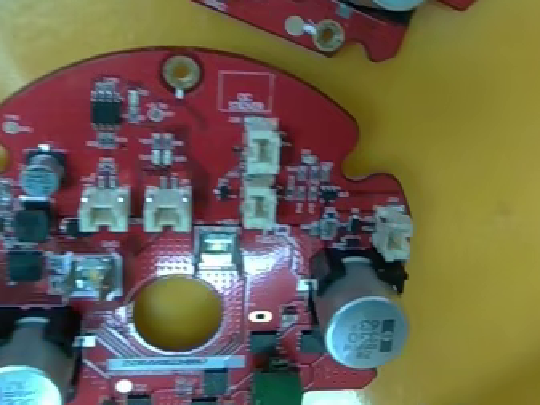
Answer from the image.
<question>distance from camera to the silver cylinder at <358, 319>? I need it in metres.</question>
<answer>~0.111 m.</answer>
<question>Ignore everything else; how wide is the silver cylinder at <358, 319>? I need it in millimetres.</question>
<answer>~14 mm.</answer>
